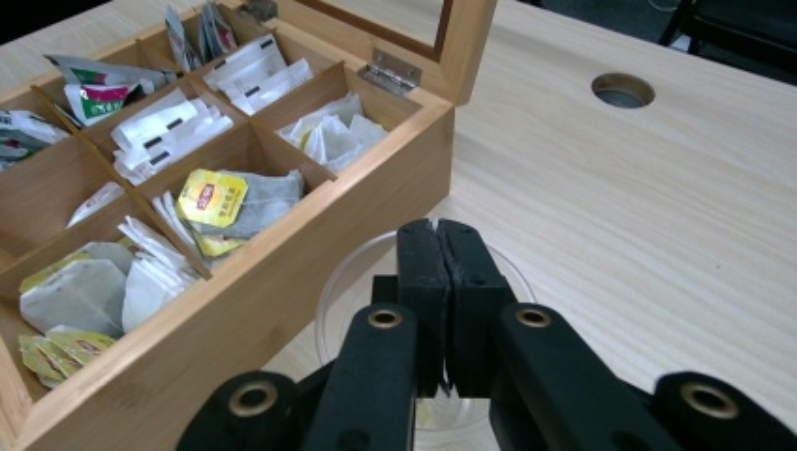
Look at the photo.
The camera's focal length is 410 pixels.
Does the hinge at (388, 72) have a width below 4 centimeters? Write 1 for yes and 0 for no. 1
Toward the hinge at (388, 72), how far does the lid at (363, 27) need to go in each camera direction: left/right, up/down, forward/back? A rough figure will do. right 1 centimeter, down 3 centimeters, back 0 centimeters
